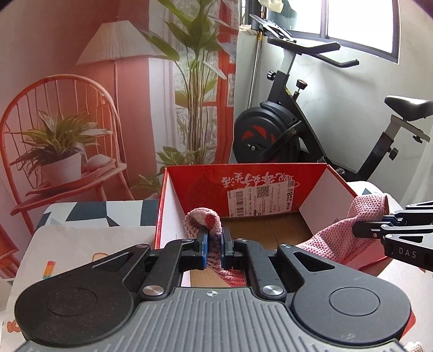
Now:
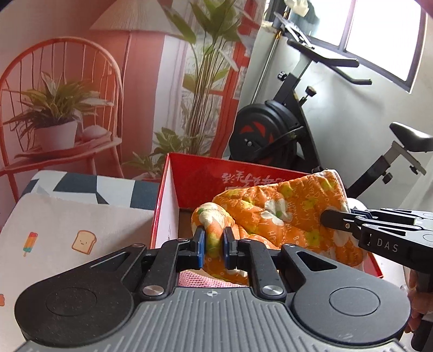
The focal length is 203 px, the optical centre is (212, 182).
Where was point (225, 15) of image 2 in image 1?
[202, 26]
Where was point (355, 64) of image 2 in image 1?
[336, 47]
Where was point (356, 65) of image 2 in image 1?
[338, 48]
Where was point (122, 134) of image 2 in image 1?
[126, 159]
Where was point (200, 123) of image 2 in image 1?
[200, 136]
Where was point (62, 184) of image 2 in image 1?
[74, 214]
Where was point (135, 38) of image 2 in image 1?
[120, 65]
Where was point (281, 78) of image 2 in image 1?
[270, 77]
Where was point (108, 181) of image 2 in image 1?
[117, 205]
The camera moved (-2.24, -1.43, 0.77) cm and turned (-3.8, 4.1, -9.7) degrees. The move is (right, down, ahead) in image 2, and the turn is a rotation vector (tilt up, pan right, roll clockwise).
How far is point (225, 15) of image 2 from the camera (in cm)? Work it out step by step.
Same point in image 1: (202, 26)
Lens distortion: too large to triangulate
Depth by eye ≈ 51.5 cm
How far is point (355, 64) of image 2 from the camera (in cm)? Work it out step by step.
Same point in image 1: (336, 47)
Lens distortion: too large to triangulate
Depth by eye ≈ 46.4 cm
